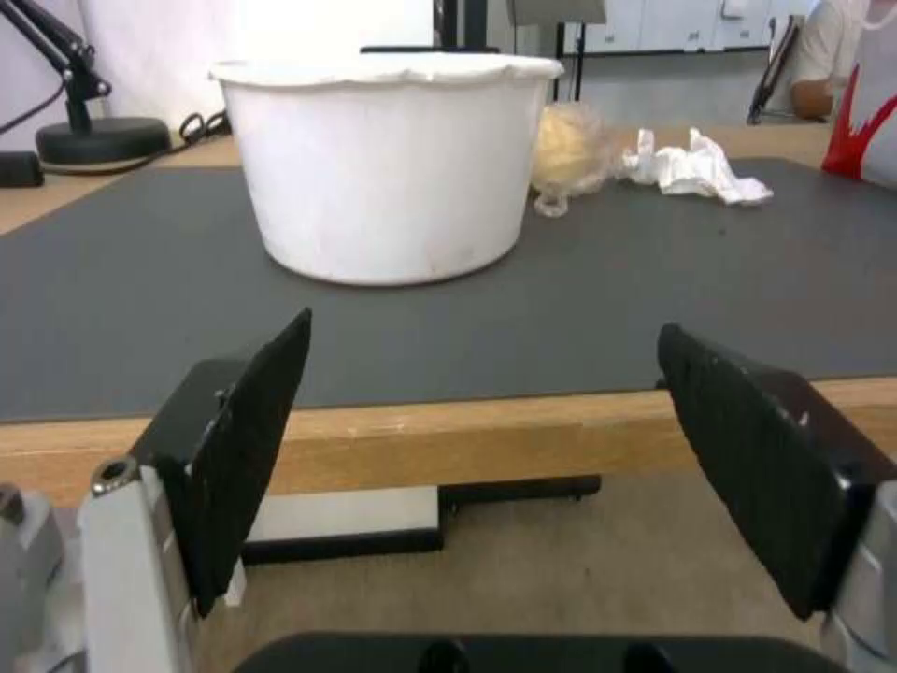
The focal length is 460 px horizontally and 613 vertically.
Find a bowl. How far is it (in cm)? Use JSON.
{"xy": [393, 168], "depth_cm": 23.1}
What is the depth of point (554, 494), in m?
1.295
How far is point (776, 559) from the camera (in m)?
0.080
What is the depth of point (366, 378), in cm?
20.4
